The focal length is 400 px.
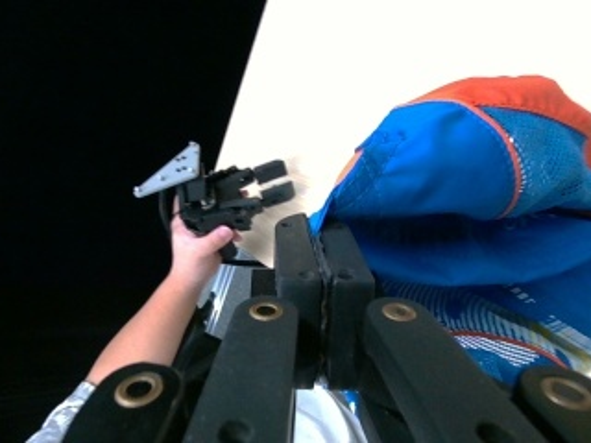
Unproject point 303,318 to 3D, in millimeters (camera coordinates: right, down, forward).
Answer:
(2, 20, 84)

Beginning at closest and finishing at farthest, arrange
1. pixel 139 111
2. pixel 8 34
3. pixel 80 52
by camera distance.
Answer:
pixel 8 34 → pixel 80 52 → pixel 139 111

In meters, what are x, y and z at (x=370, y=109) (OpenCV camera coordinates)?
(0.085, -0.128, 0.464)

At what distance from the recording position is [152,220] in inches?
55.44

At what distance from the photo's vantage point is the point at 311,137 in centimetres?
52.7

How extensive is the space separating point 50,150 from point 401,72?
1.08 m

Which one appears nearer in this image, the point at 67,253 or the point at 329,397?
the point at 329,397

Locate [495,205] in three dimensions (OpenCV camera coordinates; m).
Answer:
(0.066, -0.005, 0.136)

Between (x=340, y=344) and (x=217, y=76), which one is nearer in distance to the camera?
(x=340, y=344)

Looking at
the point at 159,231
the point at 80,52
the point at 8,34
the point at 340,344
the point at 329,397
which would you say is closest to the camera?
the point at 340,344

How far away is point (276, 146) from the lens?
576 mm

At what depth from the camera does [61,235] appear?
124.2 centimetres

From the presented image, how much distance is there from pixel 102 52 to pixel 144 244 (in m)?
0.65

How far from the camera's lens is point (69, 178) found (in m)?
1.19

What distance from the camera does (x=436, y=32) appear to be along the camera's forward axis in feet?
1.36

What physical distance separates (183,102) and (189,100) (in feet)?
0.07

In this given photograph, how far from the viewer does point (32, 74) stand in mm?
1030

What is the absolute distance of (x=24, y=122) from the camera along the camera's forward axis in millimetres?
1062

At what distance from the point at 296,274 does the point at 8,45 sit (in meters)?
1.25

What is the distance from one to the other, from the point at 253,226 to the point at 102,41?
2.889 ft

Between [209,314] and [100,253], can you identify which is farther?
[209,314]

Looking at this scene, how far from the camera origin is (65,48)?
1.05m

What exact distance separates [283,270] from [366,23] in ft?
1.57
